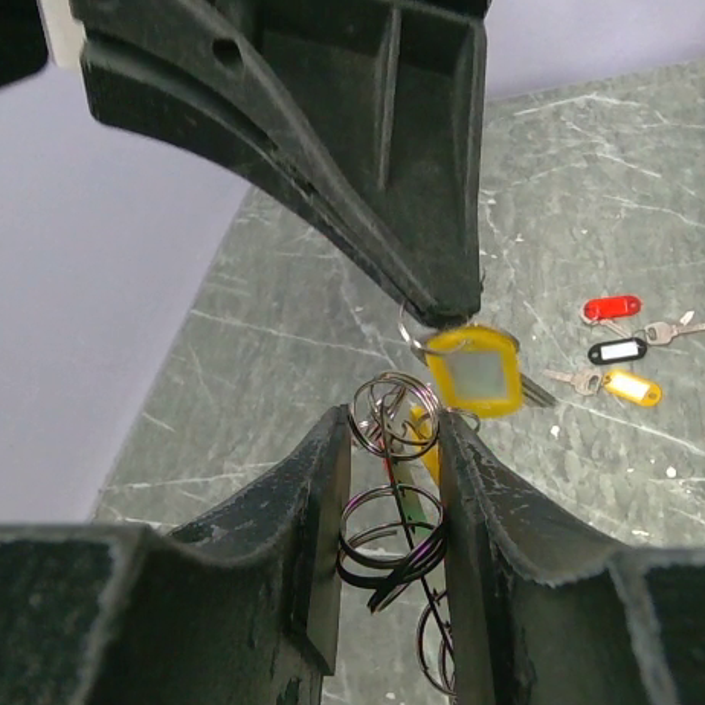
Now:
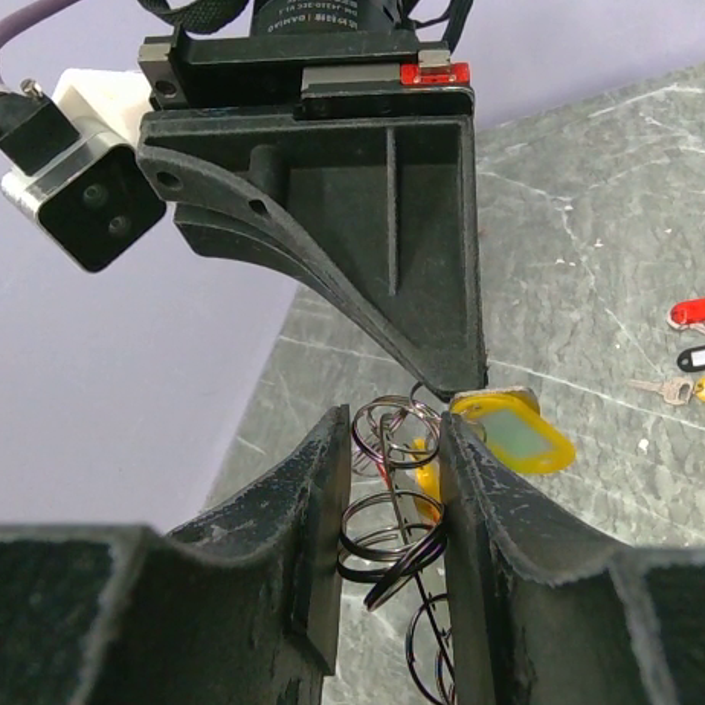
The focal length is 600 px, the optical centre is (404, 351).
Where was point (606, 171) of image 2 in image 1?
[529, 169]
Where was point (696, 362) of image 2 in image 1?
[605, 356]
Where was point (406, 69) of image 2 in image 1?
moved
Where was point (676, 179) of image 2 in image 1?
[593, 183]
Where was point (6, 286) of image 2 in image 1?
out of view
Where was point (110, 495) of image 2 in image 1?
[0, 472]
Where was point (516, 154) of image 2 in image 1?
hidden
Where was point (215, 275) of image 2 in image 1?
[125, 242]
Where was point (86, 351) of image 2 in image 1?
out of view
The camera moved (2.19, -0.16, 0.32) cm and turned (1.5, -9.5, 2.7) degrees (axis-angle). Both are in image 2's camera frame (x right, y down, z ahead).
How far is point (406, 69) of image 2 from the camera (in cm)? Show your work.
Same point in image 1: it moved, so can't triangulate
Depth ~ 17.4 cm
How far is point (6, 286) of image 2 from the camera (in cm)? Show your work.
Same point in image 1: out of view, so can't triangulate
Depth ~ 55.6 cm
